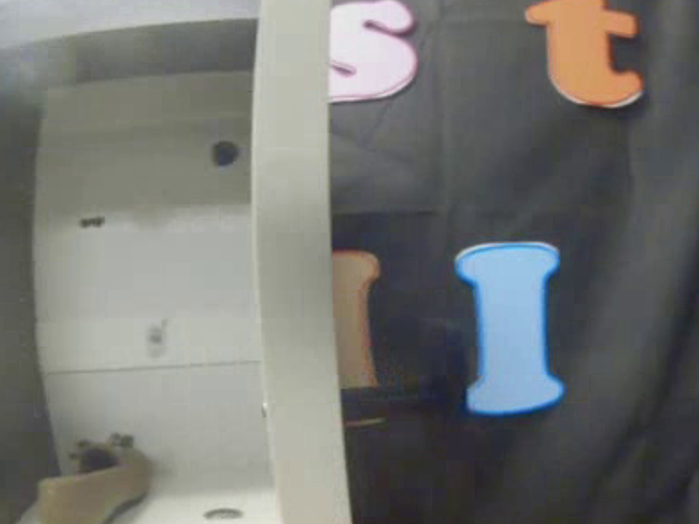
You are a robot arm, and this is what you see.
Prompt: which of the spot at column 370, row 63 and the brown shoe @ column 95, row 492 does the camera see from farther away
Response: the spot at column 370, row 63

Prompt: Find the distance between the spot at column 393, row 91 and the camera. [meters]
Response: roughly 0.865 meters

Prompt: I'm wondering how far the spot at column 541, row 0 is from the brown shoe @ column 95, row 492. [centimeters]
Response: roughly 99.0 centimeters

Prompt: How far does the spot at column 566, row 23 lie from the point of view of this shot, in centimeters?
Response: roughly 83.2 centimeters

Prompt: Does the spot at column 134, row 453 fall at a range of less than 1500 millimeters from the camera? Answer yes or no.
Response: yes

